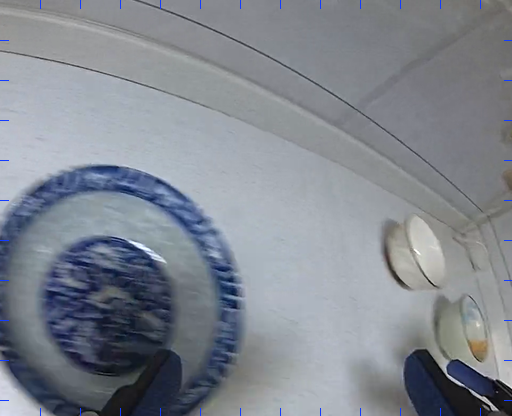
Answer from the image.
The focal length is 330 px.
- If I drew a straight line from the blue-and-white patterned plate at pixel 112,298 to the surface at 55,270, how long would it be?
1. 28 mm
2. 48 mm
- 2.
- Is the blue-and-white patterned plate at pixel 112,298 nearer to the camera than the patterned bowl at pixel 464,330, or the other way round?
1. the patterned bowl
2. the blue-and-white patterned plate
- 2.
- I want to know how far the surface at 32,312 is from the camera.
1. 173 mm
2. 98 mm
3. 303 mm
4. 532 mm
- 1.
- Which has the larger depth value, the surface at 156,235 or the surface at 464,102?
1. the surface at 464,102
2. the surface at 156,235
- 1.
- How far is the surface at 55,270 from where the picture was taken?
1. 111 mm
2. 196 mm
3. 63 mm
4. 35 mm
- 2.
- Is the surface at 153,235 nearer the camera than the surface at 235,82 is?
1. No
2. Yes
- 2.
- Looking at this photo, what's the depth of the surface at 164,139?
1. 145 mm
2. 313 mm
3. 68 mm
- 2.
